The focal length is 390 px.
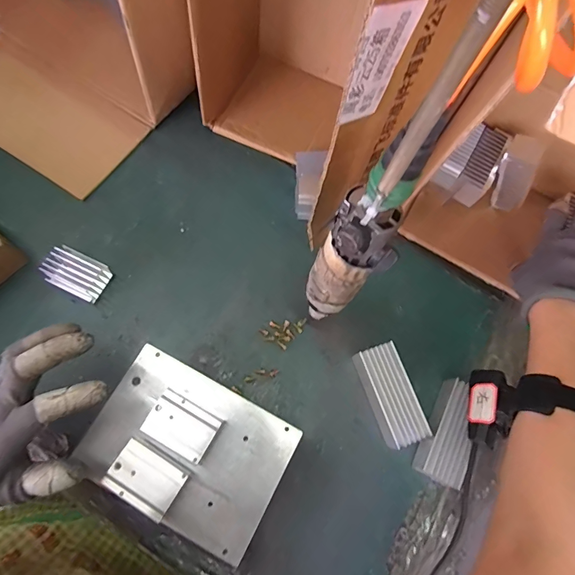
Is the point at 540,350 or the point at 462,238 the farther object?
the point at 462,238

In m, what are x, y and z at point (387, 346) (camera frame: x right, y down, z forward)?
(0.105, 0.061, 0.404)

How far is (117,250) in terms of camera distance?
44.3 cm

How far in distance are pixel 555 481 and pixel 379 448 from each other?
0.173 m

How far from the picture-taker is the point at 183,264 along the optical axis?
451mm

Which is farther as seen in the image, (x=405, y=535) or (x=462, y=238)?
(x=462, y=238)

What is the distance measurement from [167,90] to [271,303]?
27.8 cm

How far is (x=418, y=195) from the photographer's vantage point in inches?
19.35

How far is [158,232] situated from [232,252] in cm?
8.9

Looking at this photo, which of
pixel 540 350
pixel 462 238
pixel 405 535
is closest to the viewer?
pixel 540 350

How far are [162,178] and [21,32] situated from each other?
318mm

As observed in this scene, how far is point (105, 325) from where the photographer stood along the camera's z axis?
16.48 inches

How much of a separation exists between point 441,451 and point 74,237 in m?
0.463

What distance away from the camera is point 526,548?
0.236 meters

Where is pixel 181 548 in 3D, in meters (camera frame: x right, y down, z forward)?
(-0.099, 0.244, 0.362)

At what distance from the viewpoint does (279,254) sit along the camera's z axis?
461 millimetres

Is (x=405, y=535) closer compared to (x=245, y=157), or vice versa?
(x=405, y=535)

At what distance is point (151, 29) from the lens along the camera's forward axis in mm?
384

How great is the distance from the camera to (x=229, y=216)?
18.72 inches

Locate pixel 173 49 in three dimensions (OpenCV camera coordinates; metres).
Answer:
(-0.122, -0.255, 0.414)

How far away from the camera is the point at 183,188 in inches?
18.82

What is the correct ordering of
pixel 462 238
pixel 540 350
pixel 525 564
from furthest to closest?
pixel 462 238 → pixel 540 350 → pixel 525 564

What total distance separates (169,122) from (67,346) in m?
0.345
